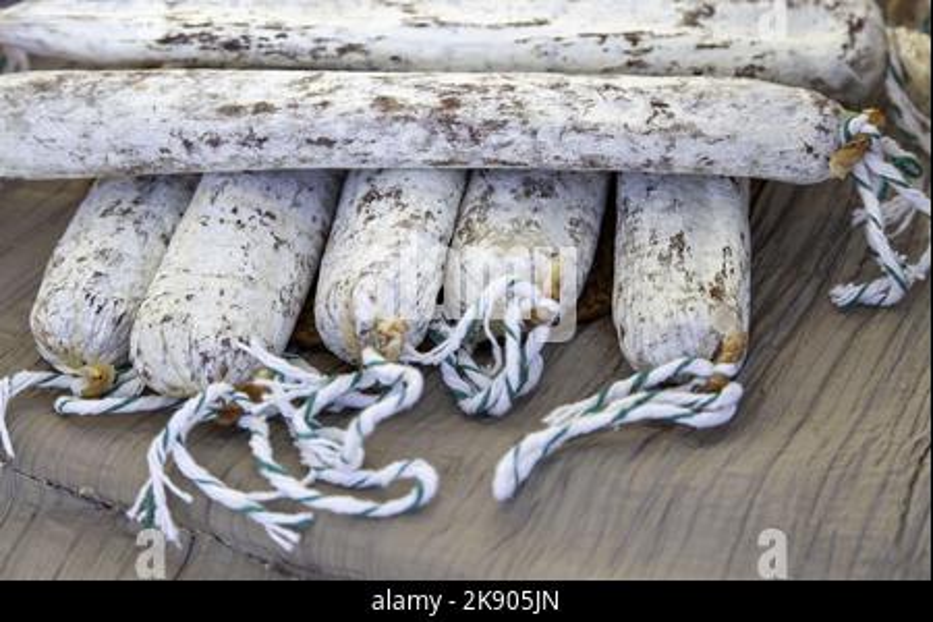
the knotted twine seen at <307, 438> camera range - 0.63 metres
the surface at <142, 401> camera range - 0.66 metres
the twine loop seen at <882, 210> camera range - 0.73 metres
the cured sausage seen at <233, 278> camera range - 0.67 metres
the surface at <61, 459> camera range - 0.66 metres
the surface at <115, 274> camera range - 0.69 metres
